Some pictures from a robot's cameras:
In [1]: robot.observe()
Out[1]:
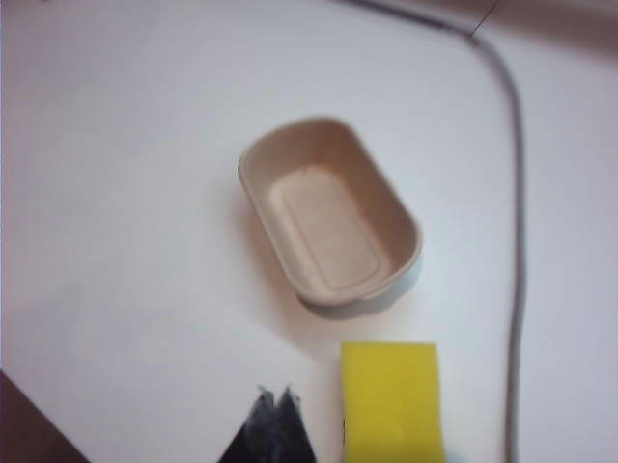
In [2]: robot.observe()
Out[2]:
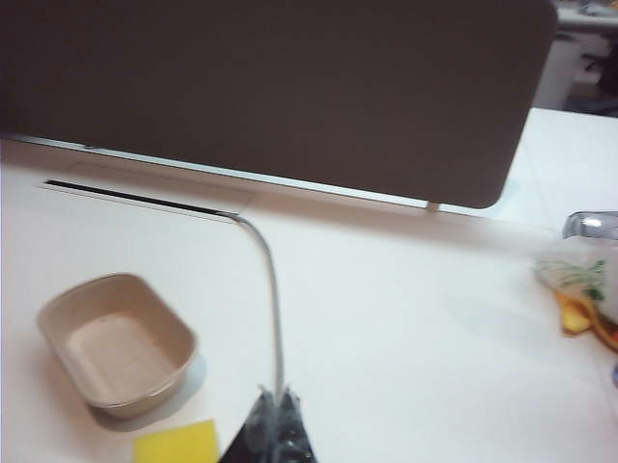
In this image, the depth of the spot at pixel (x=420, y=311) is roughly 560 mm.
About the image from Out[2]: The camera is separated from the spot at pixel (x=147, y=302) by 508 mm.
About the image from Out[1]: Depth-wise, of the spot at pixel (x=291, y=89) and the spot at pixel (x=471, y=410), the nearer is the spot at pixel (x=471, y=410).
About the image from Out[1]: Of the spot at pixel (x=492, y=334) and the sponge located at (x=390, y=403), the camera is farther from the spot at pixel (x=492, y=334).
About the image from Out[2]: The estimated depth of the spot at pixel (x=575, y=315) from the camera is 546 mm.
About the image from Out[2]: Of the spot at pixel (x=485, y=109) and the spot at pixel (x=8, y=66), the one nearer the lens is the spot at pixel (x=485, y=109).
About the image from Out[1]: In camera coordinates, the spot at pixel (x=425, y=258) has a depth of 379 mm.
